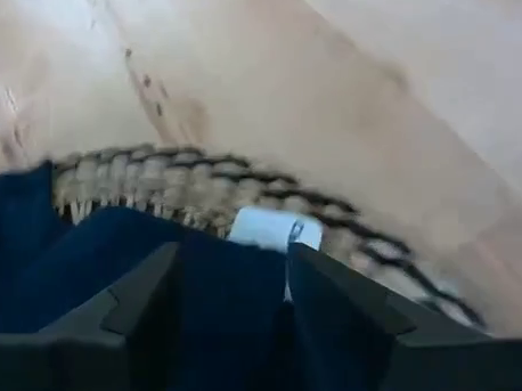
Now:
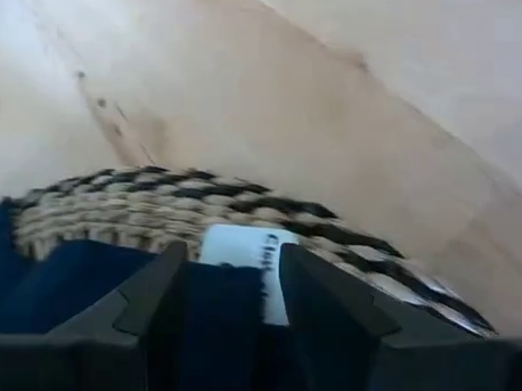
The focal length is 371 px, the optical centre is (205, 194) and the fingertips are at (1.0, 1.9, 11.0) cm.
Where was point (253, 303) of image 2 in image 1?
[276, 284]
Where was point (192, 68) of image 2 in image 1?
[237, 60]
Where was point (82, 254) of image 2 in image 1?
[121, 219]
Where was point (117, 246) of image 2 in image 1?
[152, 216]
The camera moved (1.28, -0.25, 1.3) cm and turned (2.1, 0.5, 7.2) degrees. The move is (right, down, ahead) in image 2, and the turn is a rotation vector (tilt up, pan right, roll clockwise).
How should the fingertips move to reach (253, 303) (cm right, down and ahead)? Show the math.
Same point in image 1: (276, 284)
Lens distortion: small
Without the rotation = (276, 284) rotated by (-2.1, -0.5, -7.2) degrees = (285, 289)
Shift in x = 285 - 253 = 32 px
Pixels from centre = 285 - 205 = 80 px
Depth = (focal length · move right - pixels from centre · move ahead) / shift = (371 · 1.28 - 80 · 1.3) / 32 = (474.88 - 104) / 32 = 370.88 / 32 = 11.6 cm
Right of the camera = (x - centre x) · depth / focal length = (253 - 205) · 11.6 / 371 = 1.5 cm
Down from the camera = (y - centre y) · depth / focal length = (303 - 194) · 11.6 / 371 = 3.4 cm
From the fingertips = (right, down, depth) - fingertips = (1.5, 3.4, 11.6) - (1.0, 1.9, 11.0) = (0.5, 1.5, 0.6) cm
Would the fingertips close on that exact spot? maybe
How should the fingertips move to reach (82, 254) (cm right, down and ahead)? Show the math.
Same point in image 1: (121, 219)
Lens distortion: small
Without the rotation = (121, 219) rotated by (-2.1, -0.5, -7.2) degrees = (122, 243)
Shift in x = 122 - 82 = 40 px
Pixels from centre = 122 - 205 = -83 px
Depth = (focal length · move right - pixels from centre · move ahead) / shift = (371 · 1.28 - (-83) · 1.3) / 40 = (474.88 - (-107.9)) / 40 = 582.78 / 40 = 14.6 cm
Right of the camera = (x - centre x) · depth / focal length = (82 - 205) · 14.6 / 371 = -4.8 cm
Down from the camera = (y - centre y) · depth / focal length = (254 - 194) · 14.6 / 371 = 2.4 cm
From the fingertips = (right, down, depth) - fingertips = (-4.8, 2.4, 14.6) - (1.0, 1.9, 11.0) = (-5.8, 0.5, 3.6) cm
Would the fingertips close on that exact spot? no
